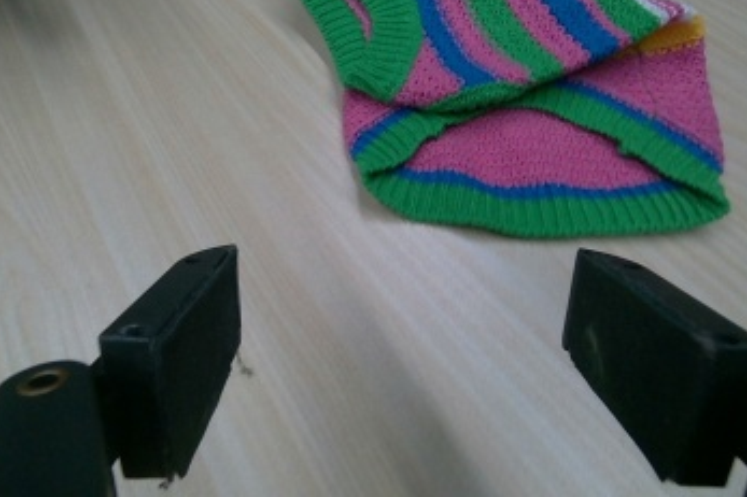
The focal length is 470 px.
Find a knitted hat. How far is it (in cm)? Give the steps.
Pixel: (532, 123)
Edges: (345, 108), (713, 108)
Size in the image = 713 - 345 = 368 px
Actual size ≈ 15.9 cm
Distance = focal length · actual size / size in the image = 470 · 15.9 / 368 = 20.3 cm
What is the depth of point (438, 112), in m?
0.204
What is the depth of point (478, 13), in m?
0.217
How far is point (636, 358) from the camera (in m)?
0.076
